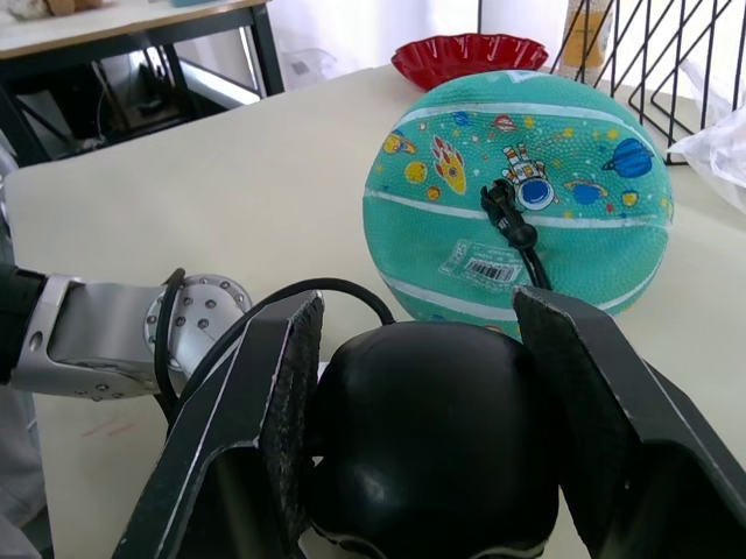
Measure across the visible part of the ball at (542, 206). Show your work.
True span ≈ 16.6 cm
Opposite edges: (368, 177), (667, 228)
Apparent span = √((667 - 368)² + (228 - 177)²) = 303 px
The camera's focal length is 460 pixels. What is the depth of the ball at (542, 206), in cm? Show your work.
Distance from the camera = focal length · true span / apparent span = 460 · 16.6 / 303 = 25.2 cm
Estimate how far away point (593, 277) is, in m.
0.240
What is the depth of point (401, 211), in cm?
27.7
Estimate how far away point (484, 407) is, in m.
0.072
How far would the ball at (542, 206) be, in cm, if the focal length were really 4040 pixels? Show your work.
Distance from the camera = focal length · true span / apparent span = 4040 · 16.6 / 303 = 221.3 cm
